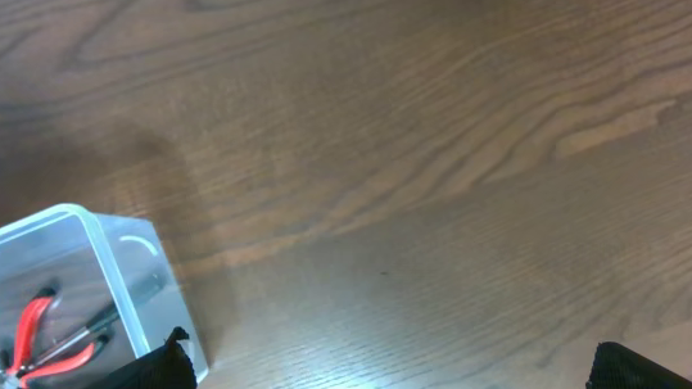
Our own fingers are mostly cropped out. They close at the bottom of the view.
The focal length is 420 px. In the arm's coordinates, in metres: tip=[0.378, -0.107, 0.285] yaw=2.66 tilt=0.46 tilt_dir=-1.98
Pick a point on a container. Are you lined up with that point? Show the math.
Container: at (76, 248)
Going straight down, the gripper lands at: (400, 274)
Error right in the image ≈ -0.315 m
Error up in the image ≈ 0.022 m
Image right, in the arm's axes = (cos(yaw), sin(yaw)) = (cos(2.66), sin(2.66)) = (-0.886, 0.463)
Image up, in the arm's axes = (-sin(yaw), cos(yaw)) = (-0.463, -0.886)
Move = error right · image right + error up · image up = -0.315 · (-0.886, 0.463) + 0.022 · (-0.463, -0.886) = (0.269, -0.165) m
Target = tip + move = (0.378, -0.107) + (0.269, -0.165) = (0.647, -0.272) m
Distance to move = √(0.269² + (-0.165)²) = 0.316 m
Lined up (within 0.02 m)? 0.316 ≥ 0.02, so no
